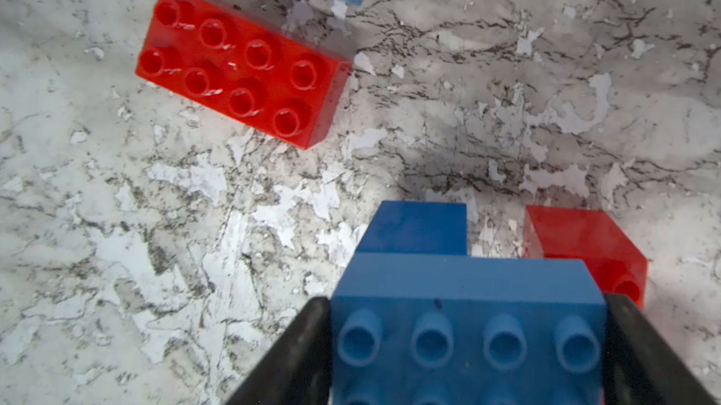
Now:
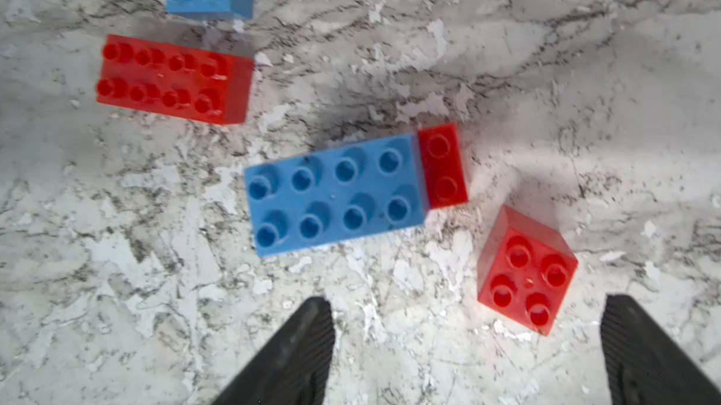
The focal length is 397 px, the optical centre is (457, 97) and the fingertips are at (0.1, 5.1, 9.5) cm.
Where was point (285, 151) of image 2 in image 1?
[369, 189]
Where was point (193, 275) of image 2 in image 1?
[224, 306]
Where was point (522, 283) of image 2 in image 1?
out of view
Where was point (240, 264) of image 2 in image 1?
[286, 308]
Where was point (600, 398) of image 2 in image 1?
out of view
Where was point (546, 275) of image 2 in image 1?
out of view
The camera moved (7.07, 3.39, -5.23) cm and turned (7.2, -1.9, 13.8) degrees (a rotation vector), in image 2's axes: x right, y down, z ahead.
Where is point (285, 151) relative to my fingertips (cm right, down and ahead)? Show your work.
In image 1: (369, 189)
Lens distortion: small
With the camera's turn undone = (369, 189) rotated by (-7.2, 1.9, -13.8) degrees = (411, 260)
Shift in x = 411 - 285 = 126 px
Pixels from centre = 411 - 457 = -46 px
Depth = (focal length * move right - pixels from centre * move ahead) / shift = (397 * 7.07 - (-46) * (-5.23)) / 126 = (2806.79 - 240.58) / 126 = 2566.21 / 126 = 20.4 cm
Right of the camera ~ -8.9 cm
Down from the camera ~ 2.6 cm
Offset = (right, down, depth) - fingertips = (-8.9, 2.6, 20.4) - (0.1, 5.1, 9.5) = (-9.0, -2.5, 10.9) cm
If I closed now, would that point be between the fingertips? no
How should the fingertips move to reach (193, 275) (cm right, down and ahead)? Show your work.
In image 1: (224, 306)
Lens distortion: small
With the camera's turn undone = (224, 306) rotated by (-7.2, 1.9, -13.8) degrees = (288, 423)
Shift in y = 423 - 275 = 148 px
Pixels from centre = 423 - 97 = 326 px
Depth = (focal length * move down - pixels from centre * move ahead) / shift = (397 * 3.39 - 326 * (-5.23)) / 148 = (1345.83 - (-1704.98)) / 148 = 3050.81 / 148 = 20.6 cm
Right of the camera ~ -13.8 cm
Down from the camera ~ 8.7 cm
Offset = (right, down, depth) - fingertips = (-13.8, 8.7, 20.6) - (0.1, 5.1, 9.5) = (-13.9, 3.6, 11.1) cm
If I closed now, would that point be between the fingertips? no
